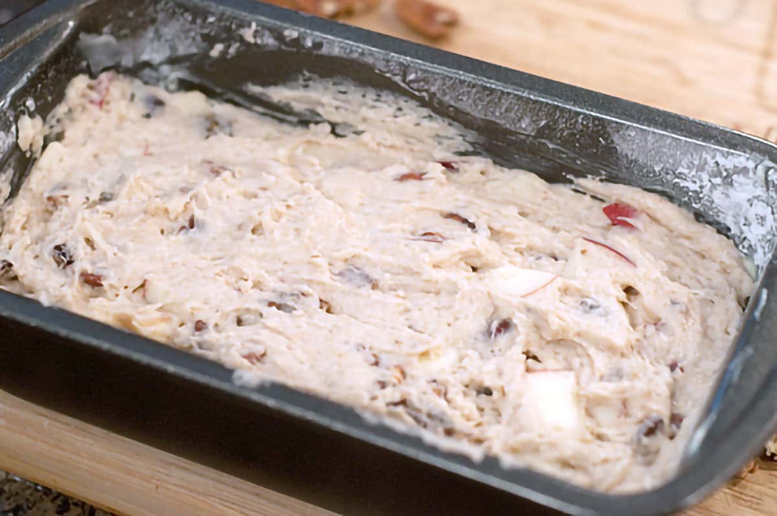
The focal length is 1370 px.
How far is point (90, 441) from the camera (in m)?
0.339
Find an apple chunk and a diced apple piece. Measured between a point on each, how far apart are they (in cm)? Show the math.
Apple chunk: at (517, 281), depth: about 35.1 cm
Diced apple piece: at (552, 399), depth: about 32.4 cm
Offset in the image plane: about 2.8 cm
Depth offset = 35.1 - 32.4 = 2.7 cm
Straight-line distance = sqrt(offset in the image plane^2 + depth offset^2) = sqrt(2.8^2 + 2.7^2) = 3.9 cm
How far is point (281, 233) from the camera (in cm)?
36.5
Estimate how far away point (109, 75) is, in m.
0.396
